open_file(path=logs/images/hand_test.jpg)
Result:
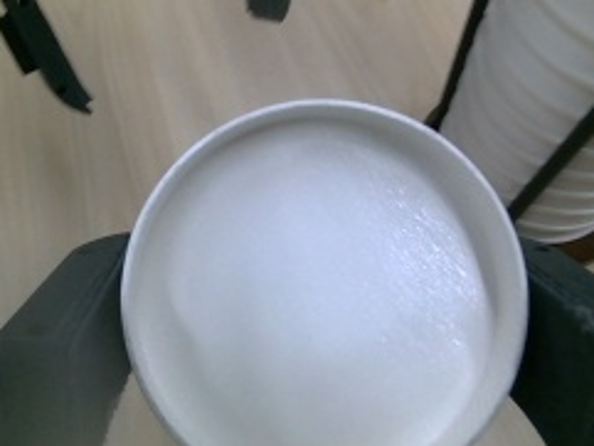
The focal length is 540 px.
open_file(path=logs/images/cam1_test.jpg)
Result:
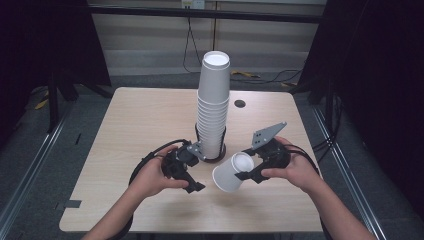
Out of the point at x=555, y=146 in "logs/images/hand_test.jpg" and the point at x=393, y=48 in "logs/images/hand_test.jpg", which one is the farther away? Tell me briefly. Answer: The point at x=393, y=48 in "logs/images/hand_test.jpg".
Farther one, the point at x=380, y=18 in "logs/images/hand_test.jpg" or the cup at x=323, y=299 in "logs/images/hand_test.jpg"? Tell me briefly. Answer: It would be the point at x=380, y=18 in "logs/images/hand_test.jpg".
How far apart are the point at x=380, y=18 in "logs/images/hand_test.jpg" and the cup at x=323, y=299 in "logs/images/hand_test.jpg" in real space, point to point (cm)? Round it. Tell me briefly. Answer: Around 28 cm, point to point.
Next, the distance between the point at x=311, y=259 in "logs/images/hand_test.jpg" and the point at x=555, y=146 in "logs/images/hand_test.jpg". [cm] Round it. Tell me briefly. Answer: Best guess: 14 cm.
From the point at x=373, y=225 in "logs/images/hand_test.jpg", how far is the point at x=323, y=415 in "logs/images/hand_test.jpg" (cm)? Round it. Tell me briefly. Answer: It's about 3 cm.
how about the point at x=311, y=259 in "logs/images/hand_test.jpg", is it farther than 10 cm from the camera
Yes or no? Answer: no
